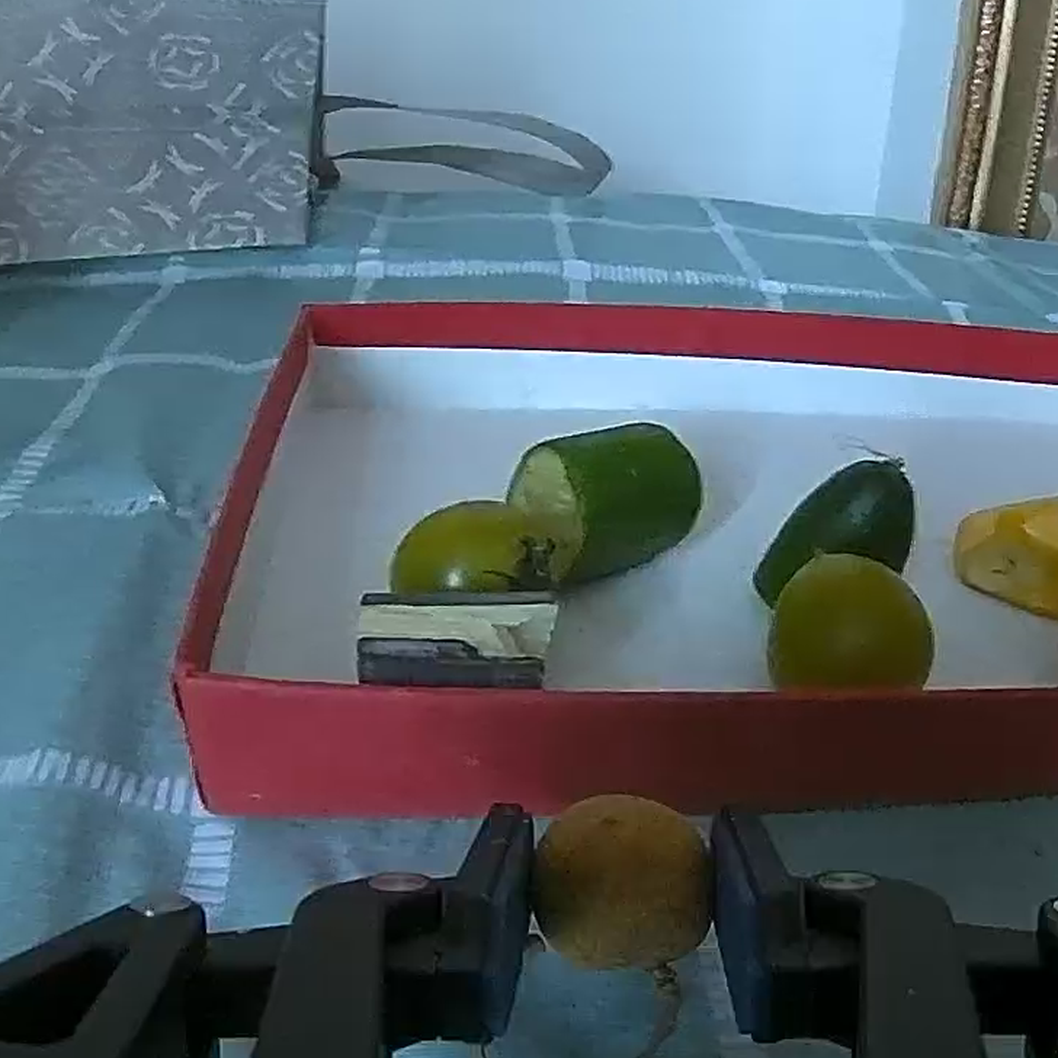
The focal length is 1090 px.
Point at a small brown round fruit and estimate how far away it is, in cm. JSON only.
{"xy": [618, 865], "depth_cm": 13.1}
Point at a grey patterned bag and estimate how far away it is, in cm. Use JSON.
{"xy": [102, 124], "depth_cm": 42.2}
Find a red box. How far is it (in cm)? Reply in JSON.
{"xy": [279, 747], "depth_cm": 18.0}
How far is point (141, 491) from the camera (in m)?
0.28
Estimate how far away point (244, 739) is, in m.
0.18
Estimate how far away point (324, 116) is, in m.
0.54
